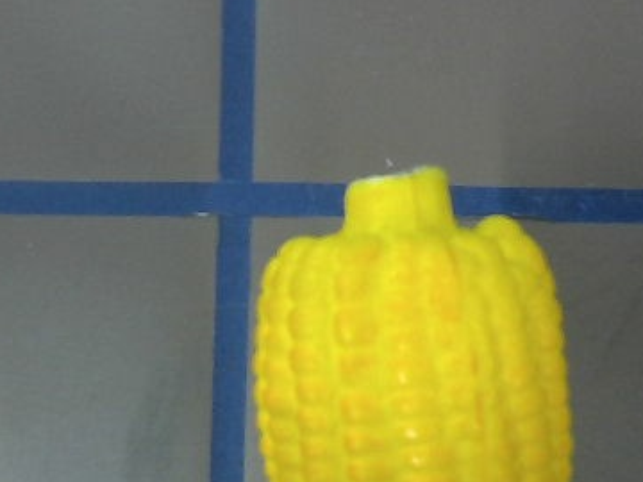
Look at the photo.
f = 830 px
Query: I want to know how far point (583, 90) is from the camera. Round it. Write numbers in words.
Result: twenty-four centimetres
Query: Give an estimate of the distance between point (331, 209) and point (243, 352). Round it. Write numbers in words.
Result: five centimetres
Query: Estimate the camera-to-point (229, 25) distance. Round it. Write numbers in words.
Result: twenty-five centimetres
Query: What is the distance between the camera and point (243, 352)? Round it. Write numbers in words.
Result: twenty-four centimetres
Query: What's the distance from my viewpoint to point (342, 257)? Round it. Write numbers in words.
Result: thirteen centimetres
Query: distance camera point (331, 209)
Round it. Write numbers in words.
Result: twenty-four centimetres
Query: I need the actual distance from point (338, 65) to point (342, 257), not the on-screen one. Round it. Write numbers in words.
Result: thirteen centimetres
